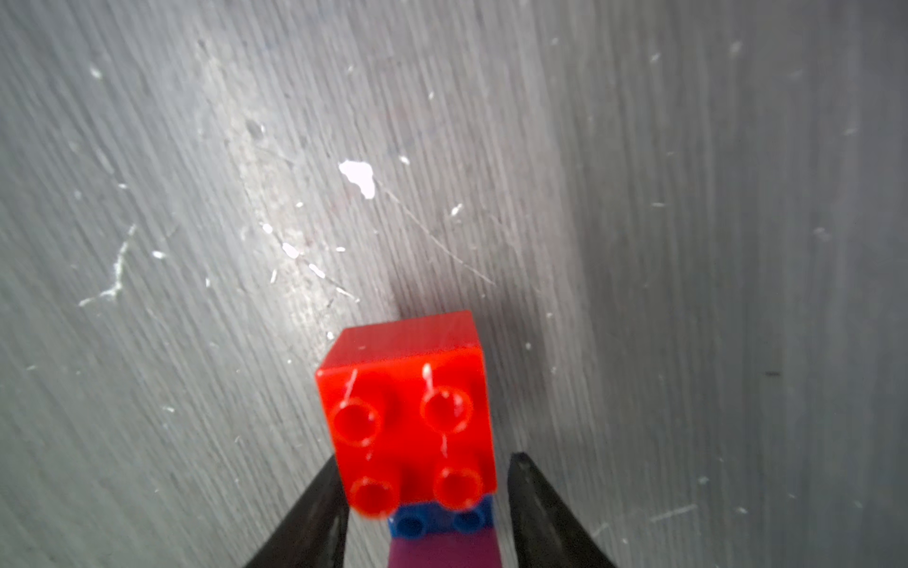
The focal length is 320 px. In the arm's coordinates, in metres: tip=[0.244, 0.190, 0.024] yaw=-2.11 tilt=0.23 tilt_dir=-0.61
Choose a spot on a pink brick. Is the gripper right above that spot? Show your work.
Pink brick: at (442, 550)
Where the gripper would land: (442, 437)
Gap right in the image ≈ 0.000 m
Gap up in the image ≈ -0.010 m
Image right, in the arm's axes = (cos(yaw), sin(yaw)) = (cos(-2.11), sin(-2.11)) = (-0.513, -0.858)
Image up, in the arm's axes = (-sin(yaw), cos(yaw)) = (0.858, -0.513)
Move = gap right × image right + gap up × image up = 0.000 × (-0.513, -0.858) + (-0.010) × (0.858, -0.513) = (-0.009, 0.005) m
Goal = tip + move = (0.244, 0.190) + (-0.009, 0.005) = (0.235, 0.195) m
Length of the move = √((-0.009)² + 0.005²) = 0.010 m
Lined up (within 0.02 m)? 0.010 < 0.02, so yes
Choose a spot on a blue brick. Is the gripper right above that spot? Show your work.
Blue brick: at (437, 521)
Where the gripper would land: (442, 437)
Gap right in the image ≈ -0.001 m
Gap up in the image ≈ -0.006 m
Image right, in the arm's axes = (cos(yaw), sin(yaw)) = (cos(-2.11), sin(-2.11)) = (-0.513, -0.858)
Image up, in the arm's axes = (-sin(yaw), cos(yaw)) = (0.858, -0.513)
Move = gap right × image right + gap up × image up = -0.001 × (-0.513, -0.858) + (-0.006) × (0.858, -0.513) = (-0.005, 0.004) m
Goal = tip + move = (0.244, 0.190) + (-0.005, 0.004) = (0.239, 0.194) m
Length of the move = √((-0.005)² + 0.004²) = 0.006 m
Lined up (within 0.02 m)? 0.006 < 0.02, so yes
